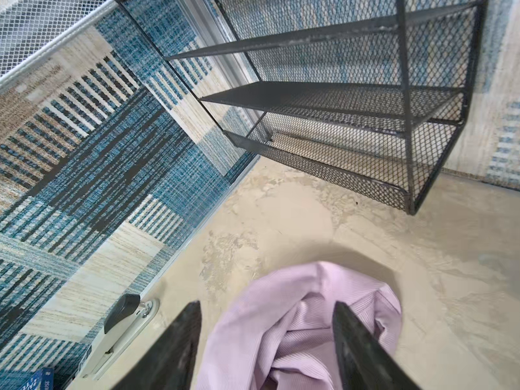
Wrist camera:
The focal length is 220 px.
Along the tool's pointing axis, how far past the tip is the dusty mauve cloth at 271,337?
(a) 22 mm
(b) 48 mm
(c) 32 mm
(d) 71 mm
(d) 71 mm
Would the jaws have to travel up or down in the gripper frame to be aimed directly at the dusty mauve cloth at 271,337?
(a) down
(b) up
(a) down
